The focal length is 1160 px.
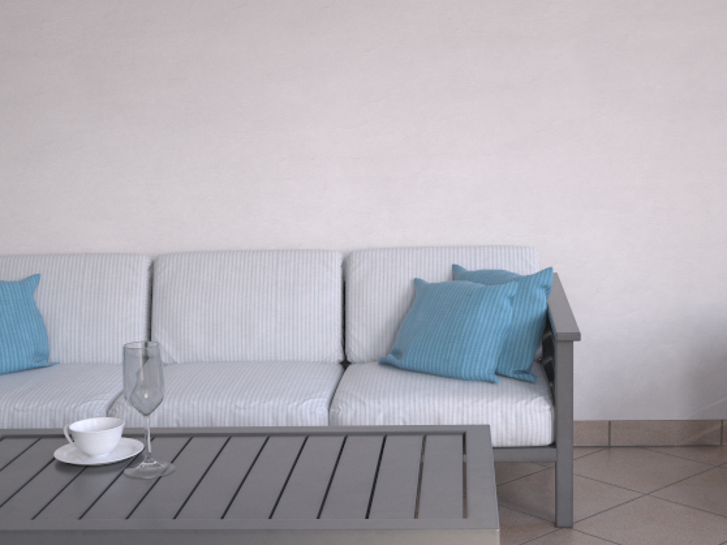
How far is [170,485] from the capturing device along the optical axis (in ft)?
8.01

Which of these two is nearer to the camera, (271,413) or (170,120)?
(271,413)

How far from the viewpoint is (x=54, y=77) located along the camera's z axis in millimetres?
4146

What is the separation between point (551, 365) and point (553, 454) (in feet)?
2.00

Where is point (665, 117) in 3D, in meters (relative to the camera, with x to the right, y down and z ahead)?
(1.04, -0.53, 3.99)

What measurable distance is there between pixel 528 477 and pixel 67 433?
1733mm

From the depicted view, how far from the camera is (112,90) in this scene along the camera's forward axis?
13.6ft

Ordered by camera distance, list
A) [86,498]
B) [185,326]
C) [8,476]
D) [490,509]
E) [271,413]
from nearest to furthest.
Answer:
1. [490,509]
2. [86,498]
3. [8,476]
4. [271,413]
5. [185,326]

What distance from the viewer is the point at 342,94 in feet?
13.4

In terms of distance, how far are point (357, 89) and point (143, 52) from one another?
76cm

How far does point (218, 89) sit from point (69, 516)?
2.15 metres

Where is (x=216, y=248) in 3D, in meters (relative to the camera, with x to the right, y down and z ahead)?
(-0.53, -0.09, 4.19)

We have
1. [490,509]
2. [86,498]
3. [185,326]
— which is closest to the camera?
[490,509]

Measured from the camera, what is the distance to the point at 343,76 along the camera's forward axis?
4059 millimetres

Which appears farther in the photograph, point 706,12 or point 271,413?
point 706,12

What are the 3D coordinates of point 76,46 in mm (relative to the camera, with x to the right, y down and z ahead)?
(-1013, -796, 4123)

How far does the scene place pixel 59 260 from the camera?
404cm

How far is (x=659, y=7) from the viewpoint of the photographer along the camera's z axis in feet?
12.9

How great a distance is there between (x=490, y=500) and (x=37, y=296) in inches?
88.2

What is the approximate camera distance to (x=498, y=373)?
11.7 ft

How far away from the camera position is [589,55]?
3.98 meters

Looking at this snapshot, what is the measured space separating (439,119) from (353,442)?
1.66 meters

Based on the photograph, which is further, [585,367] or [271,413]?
[585,367]
